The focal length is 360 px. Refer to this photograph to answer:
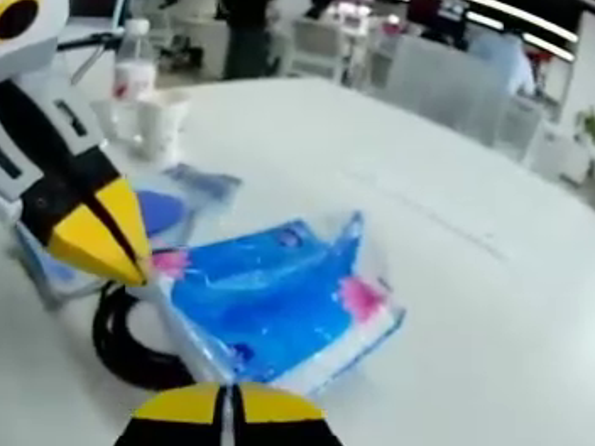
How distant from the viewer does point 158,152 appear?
42.0 cm

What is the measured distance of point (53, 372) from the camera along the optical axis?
170 mm

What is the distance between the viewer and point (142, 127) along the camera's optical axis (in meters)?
0.402

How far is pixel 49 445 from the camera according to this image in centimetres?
13.2

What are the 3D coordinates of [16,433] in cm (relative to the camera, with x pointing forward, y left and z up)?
(12.8, 15.0, -12.2)

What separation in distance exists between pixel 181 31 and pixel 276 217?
4.993 metres

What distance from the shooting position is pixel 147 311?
9.19 inches

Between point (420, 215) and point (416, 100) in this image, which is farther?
point (416, 100)

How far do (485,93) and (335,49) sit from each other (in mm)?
1766

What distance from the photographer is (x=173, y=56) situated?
4.329 meters

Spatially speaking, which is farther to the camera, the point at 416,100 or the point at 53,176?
the point at 416,100

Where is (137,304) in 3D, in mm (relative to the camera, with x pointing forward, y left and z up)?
(236, 114, -60)

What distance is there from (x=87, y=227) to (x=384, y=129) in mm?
723

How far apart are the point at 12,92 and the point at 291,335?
18.0cm

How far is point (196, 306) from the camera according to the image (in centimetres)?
15.1

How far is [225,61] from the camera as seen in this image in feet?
11.366

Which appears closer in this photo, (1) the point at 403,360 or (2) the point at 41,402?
(2) the point at 41,402

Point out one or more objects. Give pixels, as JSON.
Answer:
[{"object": "black cable coil", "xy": [125, 330]}]
